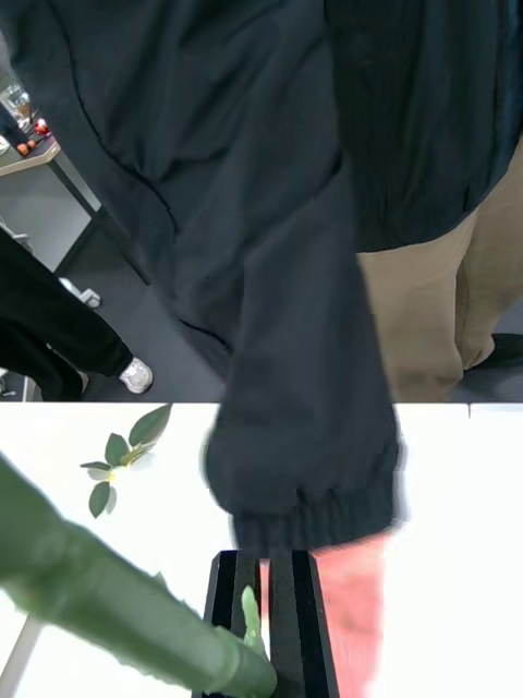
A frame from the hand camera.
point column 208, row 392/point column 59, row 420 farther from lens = point column 208, row 392
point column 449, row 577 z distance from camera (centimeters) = 34.2
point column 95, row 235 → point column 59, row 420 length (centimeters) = 222.3
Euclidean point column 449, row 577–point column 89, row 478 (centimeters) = 42.6
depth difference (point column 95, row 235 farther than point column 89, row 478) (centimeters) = 204.7
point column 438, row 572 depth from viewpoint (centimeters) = 34.8
